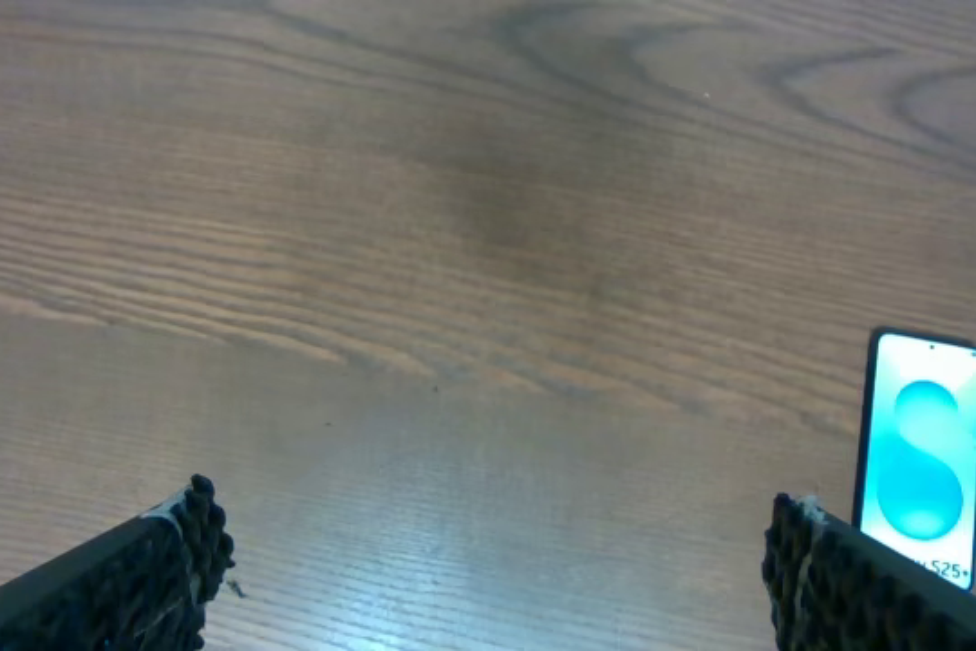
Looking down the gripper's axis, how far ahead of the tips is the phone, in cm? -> 24.6
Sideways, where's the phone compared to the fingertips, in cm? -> 27.7 to the right
